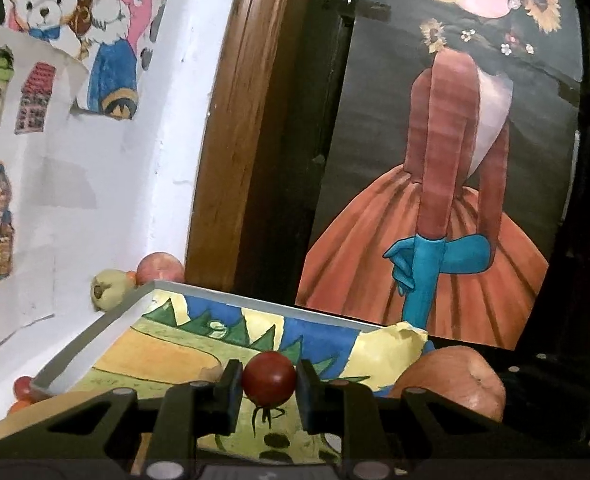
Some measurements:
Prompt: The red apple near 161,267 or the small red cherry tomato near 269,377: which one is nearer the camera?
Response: the small red cherry tomato

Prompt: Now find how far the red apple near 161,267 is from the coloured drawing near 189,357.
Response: about 15.6 cm

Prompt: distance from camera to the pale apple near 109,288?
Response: about 36.9 cm

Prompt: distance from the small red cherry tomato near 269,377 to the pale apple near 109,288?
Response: about 30.8 cm

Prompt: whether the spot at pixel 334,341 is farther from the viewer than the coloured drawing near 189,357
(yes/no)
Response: yes

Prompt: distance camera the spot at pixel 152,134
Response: about 45.7 cm

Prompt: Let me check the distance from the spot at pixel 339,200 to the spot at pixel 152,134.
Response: about 39.2 cm

